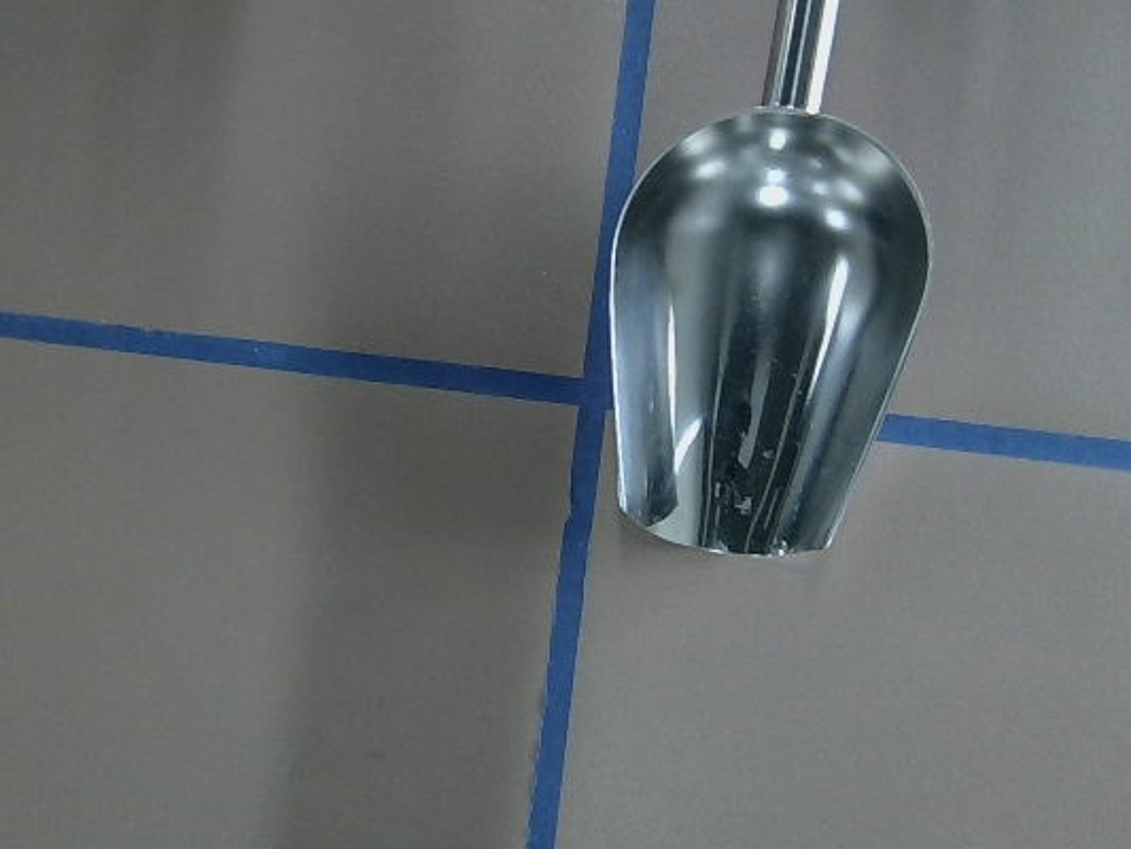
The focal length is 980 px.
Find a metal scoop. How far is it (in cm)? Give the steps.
Position in the image: (767, 357)
Opposite edges: (627, 201), (919, 201)
Apparent span = 919 − 627 = 292 px
True span ≈ 8.9 cm
Depth = focal length × true span ÷ apparent span = 980 × 8.9 ÷ 292 = 29.9 cm
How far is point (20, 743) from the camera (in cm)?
37.0
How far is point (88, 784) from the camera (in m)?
0.366
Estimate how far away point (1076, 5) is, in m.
0.336
